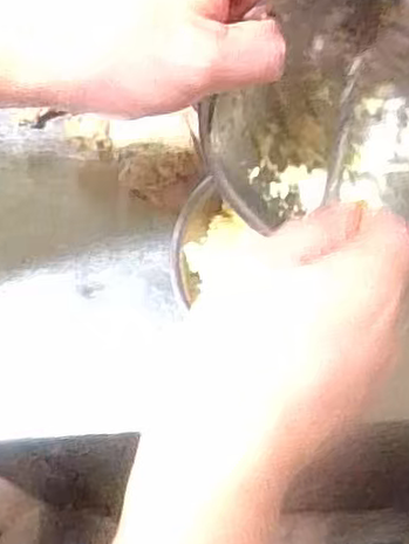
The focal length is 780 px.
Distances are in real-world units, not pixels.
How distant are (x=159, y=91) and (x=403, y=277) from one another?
121 millimetres

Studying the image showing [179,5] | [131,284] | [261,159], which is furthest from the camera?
[131,284]

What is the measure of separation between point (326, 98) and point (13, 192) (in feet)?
0.76

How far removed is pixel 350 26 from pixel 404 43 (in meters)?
0.03

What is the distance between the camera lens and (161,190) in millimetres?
531

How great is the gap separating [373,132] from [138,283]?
0.591ft

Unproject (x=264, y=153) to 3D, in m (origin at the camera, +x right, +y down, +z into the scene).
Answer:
(0.031, -0.061, 0.399)

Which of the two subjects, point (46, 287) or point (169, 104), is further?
point (46, 287)

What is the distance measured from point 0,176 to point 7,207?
0.079ft

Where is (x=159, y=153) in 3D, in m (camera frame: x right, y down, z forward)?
(-0.031, -0.081, 0.531)

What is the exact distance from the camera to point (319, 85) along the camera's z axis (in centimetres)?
42.0

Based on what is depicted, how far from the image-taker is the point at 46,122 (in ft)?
1.82

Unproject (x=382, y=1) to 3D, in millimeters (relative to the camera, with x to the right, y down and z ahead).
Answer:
(90, -137, 390)

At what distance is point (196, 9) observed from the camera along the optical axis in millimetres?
298

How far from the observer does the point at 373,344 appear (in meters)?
0.28

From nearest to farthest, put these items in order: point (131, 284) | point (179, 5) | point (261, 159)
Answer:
point (179, 5)
point (261, 159)
point (131, 284)

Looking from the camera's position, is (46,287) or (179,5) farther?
(46,287)

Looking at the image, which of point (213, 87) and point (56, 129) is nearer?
point (213, 87)

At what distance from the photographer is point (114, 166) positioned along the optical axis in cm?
53.8

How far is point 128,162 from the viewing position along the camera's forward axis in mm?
536

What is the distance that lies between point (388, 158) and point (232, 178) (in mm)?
103

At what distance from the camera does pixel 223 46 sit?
0.30 meters

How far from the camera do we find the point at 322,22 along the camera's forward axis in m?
0.40
